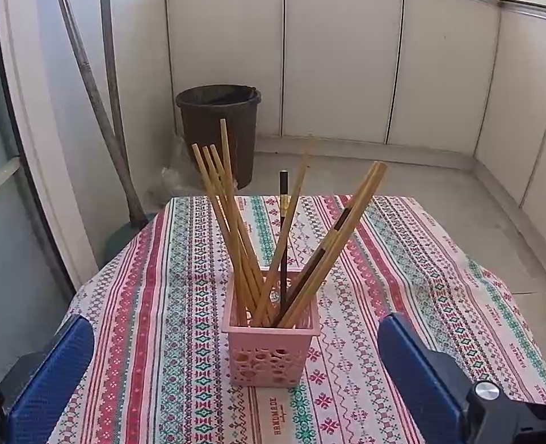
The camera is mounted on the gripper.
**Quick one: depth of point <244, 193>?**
109.8 cm from the camera.

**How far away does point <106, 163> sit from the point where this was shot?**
It's 72.5 cm away.

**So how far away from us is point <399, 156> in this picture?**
Around 129.7 cm.

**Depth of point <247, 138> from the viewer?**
It's about 102.4 cm away.

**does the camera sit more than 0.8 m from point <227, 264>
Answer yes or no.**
no

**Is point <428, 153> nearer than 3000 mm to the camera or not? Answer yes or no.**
yes

